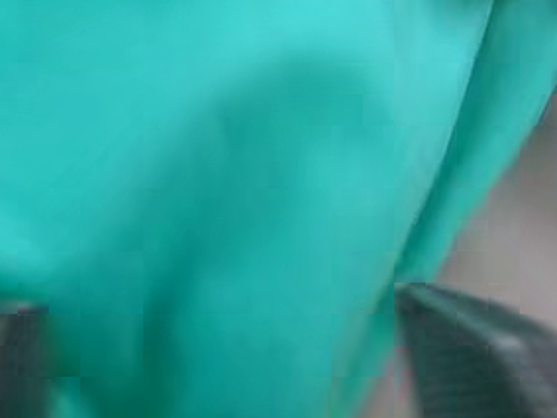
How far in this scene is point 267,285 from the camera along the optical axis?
0.105 meters

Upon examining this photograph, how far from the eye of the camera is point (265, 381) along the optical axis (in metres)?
0.100

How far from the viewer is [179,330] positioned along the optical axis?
0.333 feet

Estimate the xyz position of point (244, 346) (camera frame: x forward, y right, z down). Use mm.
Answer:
(101, -5, 18)

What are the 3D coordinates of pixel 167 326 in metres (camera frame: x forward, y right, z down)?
(0.102, -0.015, 0.016)

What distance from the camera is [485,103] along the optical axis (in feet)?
0.673

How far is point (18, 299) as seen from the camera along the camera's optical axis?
0.321 feet

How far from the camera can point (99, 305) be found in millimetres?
99

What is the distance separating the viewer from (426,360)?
9.5cm

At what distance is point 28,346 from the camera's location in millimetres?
78

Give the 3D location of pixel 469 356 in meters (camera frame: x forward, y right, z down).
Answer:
(0.083, 0.019, 0.015)

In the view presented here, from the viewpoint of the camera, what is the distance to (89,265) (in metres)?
0.100
